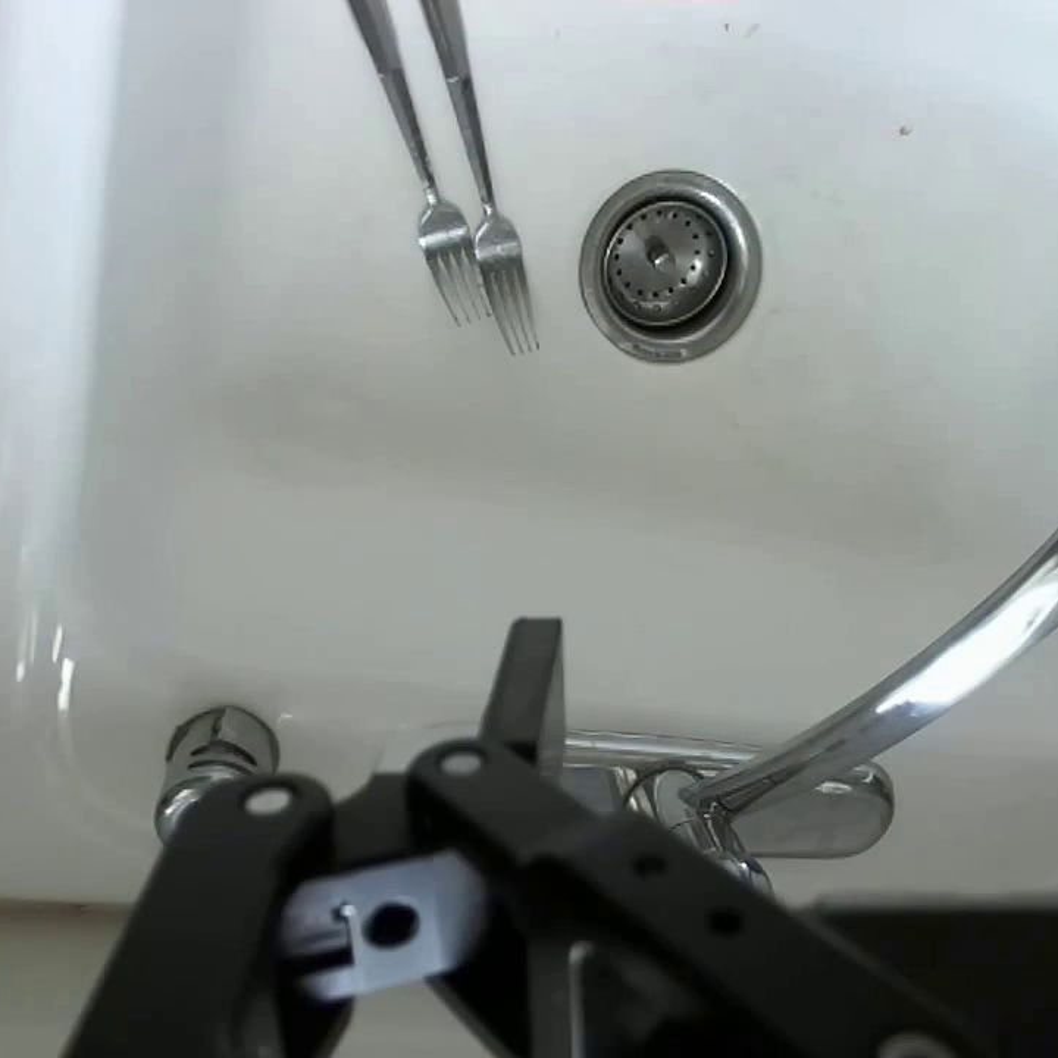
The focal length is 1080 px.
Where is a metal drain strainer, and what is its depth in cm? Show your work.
Pixel: (667, 252)
Edge pixels: (667, 200), (667, 325)
Apparent size = 325 - 200 = 125 px
Real size ≈ 7.4 cm
Depth = focal length × real size / apparent size = 1080 × 7.4 / 125 = 63.9 cm
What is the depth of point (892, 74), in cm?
63.5
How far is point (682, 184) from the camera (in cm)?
63.4
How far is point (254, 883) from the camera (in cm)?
9.5
